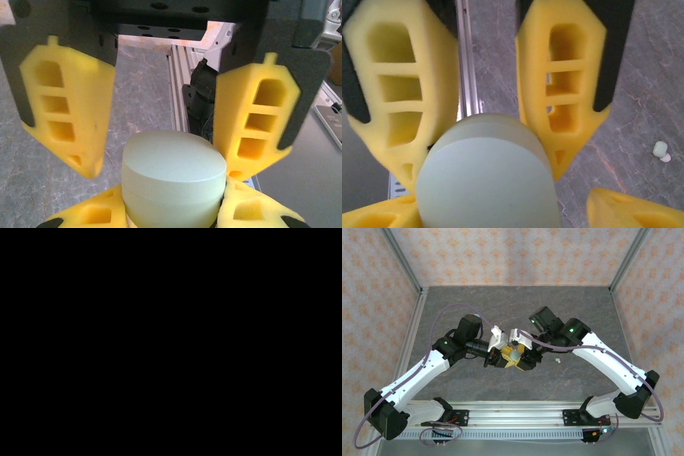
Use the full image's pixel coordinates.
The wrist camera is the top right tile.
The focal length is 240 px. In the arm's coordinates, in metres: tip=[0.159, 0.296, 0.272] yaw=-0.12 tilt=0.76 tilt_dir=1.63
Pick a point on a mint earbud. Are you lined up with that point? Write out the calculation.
Mint earbud: pixel (661, 148)
Spot straight below the gripper: (514, 199)
Gap right in the picture ≈ 0.155 m
Gap up in the picture ≈ 0.046 m
Picture right, in the arm's axes = (cos(yaw), sin(yaw)) = (cos(-0.12), sin(-0.12)) = (0.993, -0.120)
Picture up, in the arm's axes = (-sin(yaw), cos(yaw)) = (0.120, 0.993)
Move = gap right × picture right + gap up × picture up = 0.155 × (0.993, -0.120) + 0.046 × (0.120, 0.993) = (0.159, 0.027) m
Goal = tip + move = (0.159, 0.296) + (0.159, 0.027) = (0.318, 0.323) m
Length of the move = √(0.159² + 0.027²) = 0.161 m
Lined up (within 0.02 m)? 0.161 ≥ 0.02, so no
